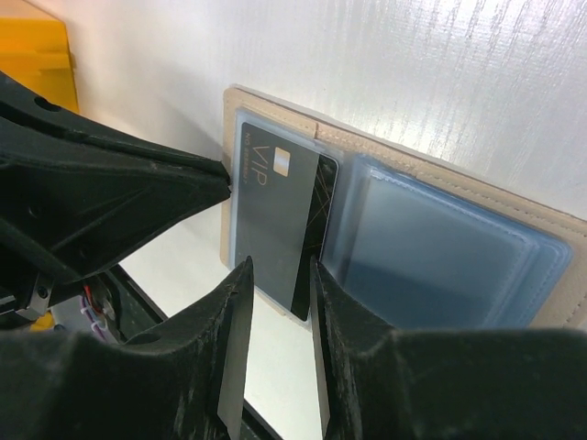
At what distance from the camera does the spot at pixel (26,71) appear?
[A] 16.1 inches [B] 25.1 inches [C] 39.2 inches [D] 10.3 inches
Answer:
[D] 10.3 inches
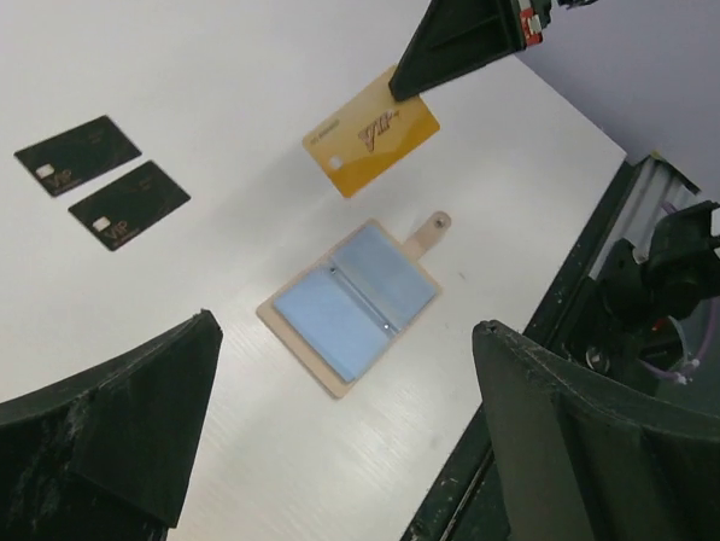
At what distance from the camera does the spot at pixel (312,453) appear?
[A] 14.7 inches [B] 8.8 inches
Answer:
[A] 14.7 inches
